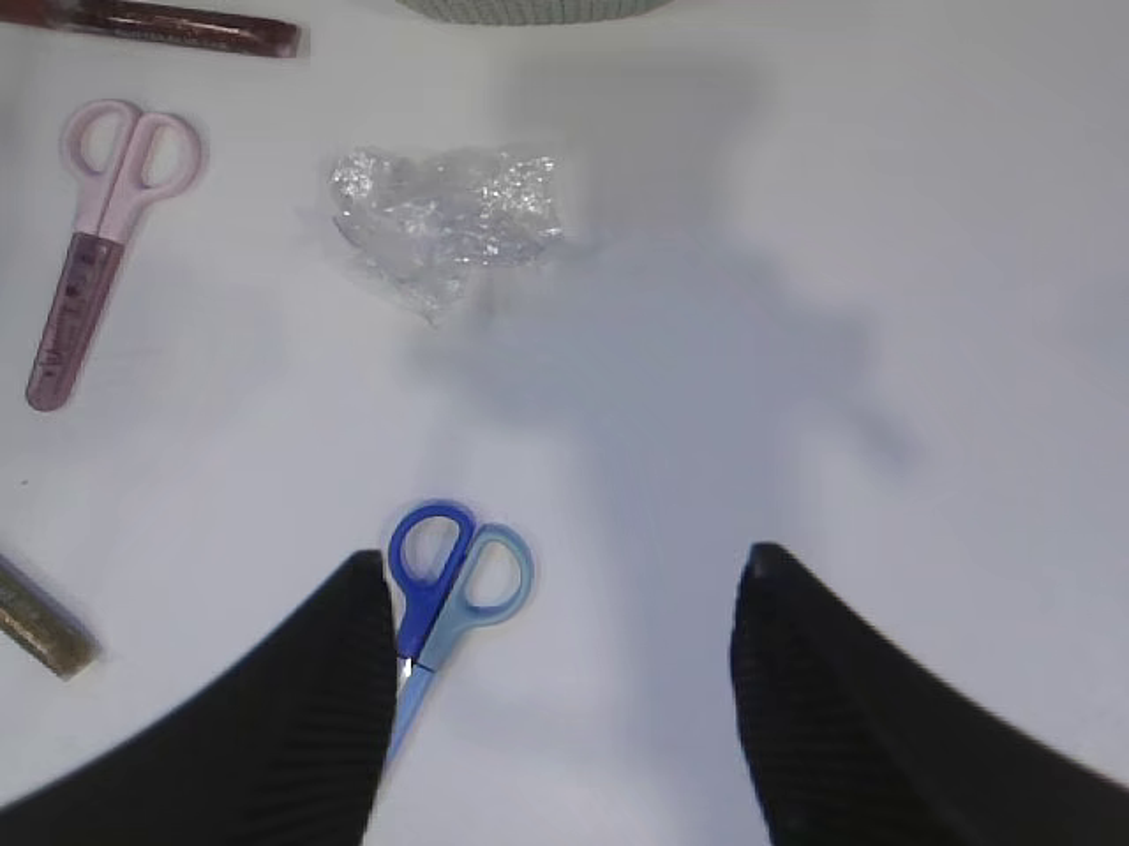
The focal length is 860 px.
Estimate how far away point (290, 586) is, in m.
0.319
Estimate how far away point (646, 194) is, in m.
0.330
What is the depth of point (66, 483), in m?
0.328
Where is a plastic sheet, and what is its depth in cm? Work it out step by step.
Location: (443, 219)
Opposite edges: (344, 236), (562, 231)
Apparent size = sqrt((562 - 344)**2 + (236 - 231)**2) = 218 px
True size ~ 8.3 cm
Distance from the camera = focal length * true size / apparent size = 860 * 8.3 / 218 = 32.7 cm
